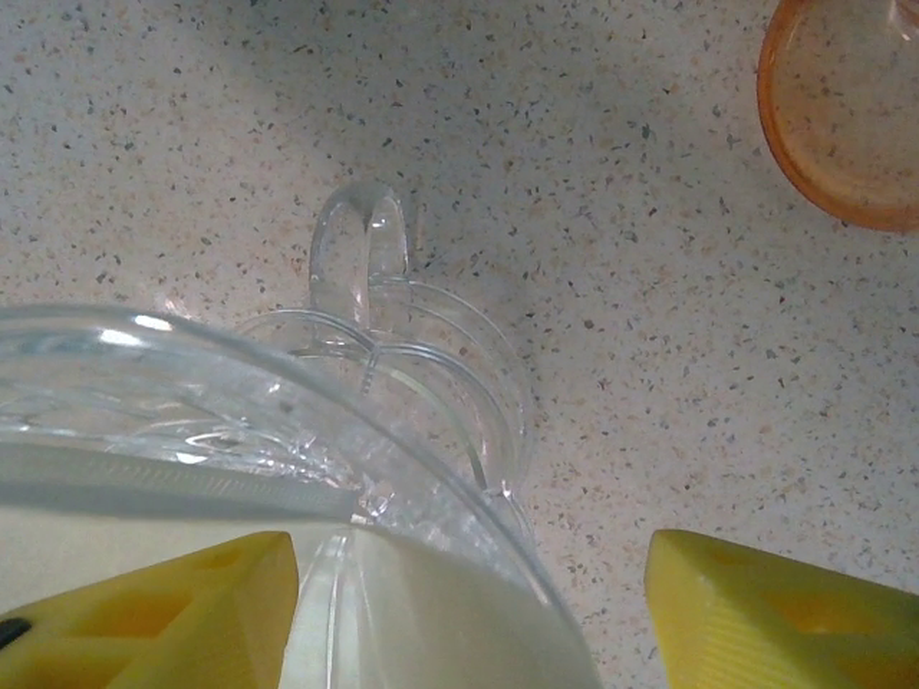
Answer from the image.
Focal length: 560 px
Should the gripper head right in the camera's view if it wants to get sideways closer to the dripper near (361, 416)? no
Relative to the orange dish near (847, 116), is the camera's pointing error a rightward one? no
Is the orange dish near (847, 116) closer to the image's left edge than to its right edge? no
